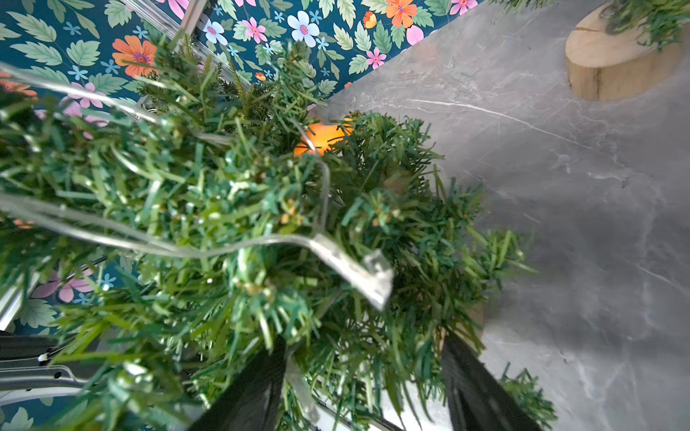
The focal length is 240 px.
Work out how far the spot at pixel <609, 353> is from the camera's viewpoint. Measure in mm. ~207 mm.
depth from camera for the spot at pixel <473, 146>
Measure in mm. ~378 mm.
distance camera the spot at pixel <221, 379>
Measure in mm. ~98 mm.
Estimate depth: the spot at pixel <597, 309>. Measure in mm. ~222 mm.
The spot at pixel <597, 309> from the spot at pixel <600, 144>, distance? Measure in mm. ~169 mm.
